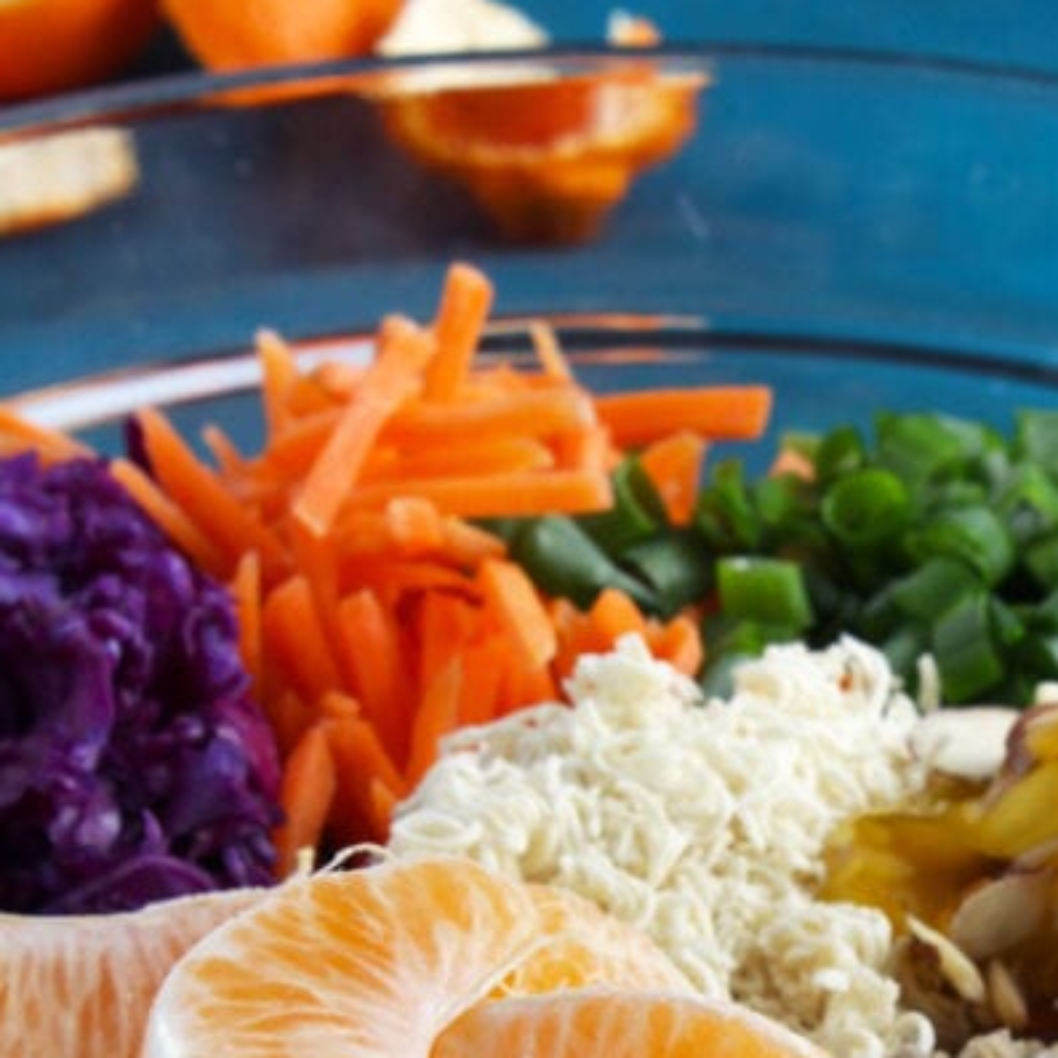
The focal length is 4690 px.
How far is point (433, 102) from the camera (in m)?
0.608
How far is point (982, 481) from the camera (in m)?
0.598
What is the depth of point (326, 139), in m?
0.608
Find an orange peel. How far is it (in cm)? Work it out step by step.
Location: (534, 115)
Endpoints: (382, 49), (662, 161)
Size in the image = sqrt((662 - 382)^2 + (161 - 49)^2) = 302 px
Physical size: about 4.0 cm
Distance = focal length * physical size / size in the image = 4690 * 4.0 / 302 = 62.1 cm
